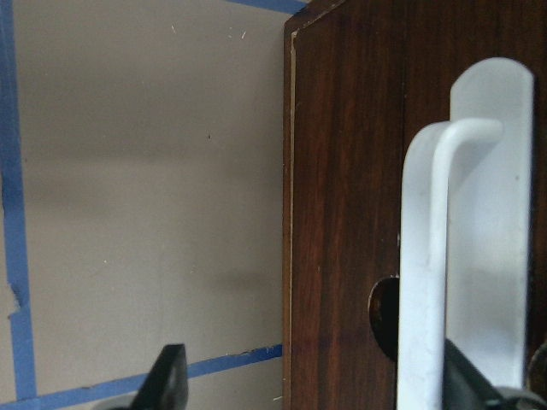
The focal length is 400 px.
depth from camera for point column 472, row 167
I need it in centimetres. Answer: 13.9 cm
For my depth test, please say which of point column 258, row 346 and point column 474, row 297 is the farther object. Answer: point column 258, row 346
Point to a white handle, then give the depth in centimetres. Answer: column 426, row 298, 12.0 cm
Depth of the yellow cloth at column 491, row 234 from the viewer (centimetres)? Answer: no yellow cloth in view
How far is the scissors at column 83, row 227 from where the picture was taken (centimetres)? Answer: scissors not found
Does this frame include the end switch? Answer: no
